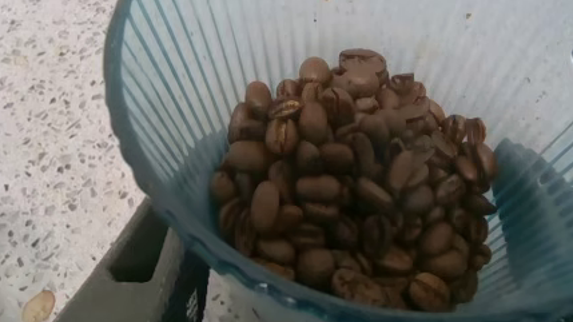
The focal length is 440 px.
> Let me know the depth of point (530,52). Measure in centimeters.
Roughly 11.6 cm
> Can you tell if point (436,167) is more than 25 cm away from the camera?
No
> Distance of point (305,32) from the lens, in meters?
Roughly 0.133 m
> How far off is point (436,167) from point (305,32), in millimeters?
Roughly 57 mm
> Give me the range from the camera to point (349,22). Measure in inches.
Roughly 5.3 in
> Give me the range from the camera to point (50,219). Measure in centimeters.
Roughly 16.8 cm
